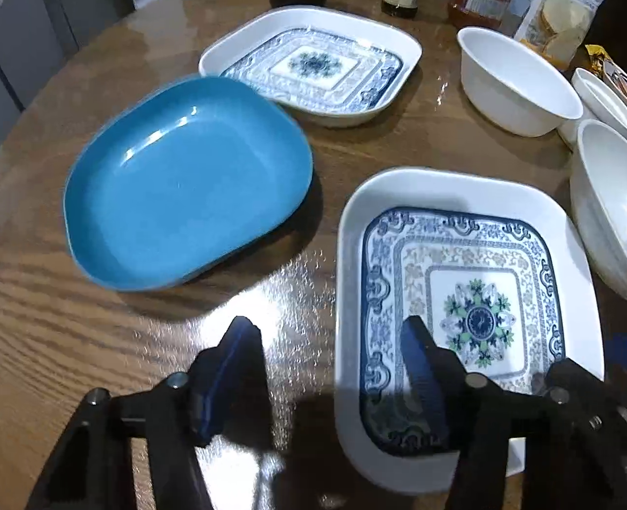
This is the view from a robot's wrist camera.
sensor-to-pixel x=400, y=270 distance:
0.139 m.
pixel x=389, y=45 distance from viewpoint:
0.222 m.
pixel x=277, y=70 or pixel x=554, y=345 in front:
Pixel x=554, y=345.
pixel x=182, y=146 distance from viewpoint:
0.163 m.
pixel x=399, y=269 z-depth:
0.139 m.
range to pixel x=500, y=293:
0.135 m.
